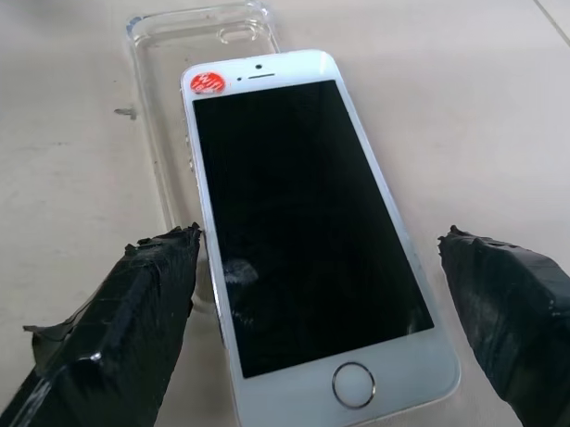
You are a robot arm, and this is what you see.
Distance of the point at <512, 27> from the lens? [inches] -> 6.8in
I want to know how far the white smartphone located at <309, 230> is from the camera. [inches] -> 4.2in
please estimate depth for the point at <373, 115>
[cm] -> 14.0cm
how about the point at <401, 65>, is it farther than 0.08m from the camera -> yes
